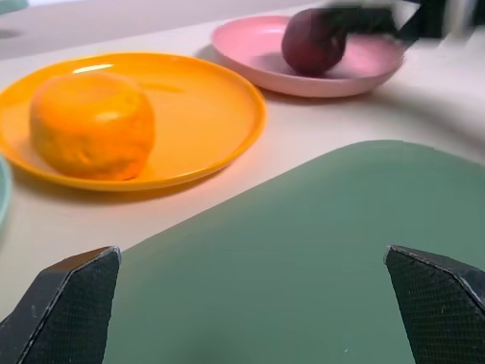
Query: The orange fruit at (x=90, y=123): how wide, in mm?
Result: It's about 71 millimeters across.
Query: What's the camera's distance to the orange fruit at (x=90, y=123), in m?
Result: I'd estimate 0.208 meters.
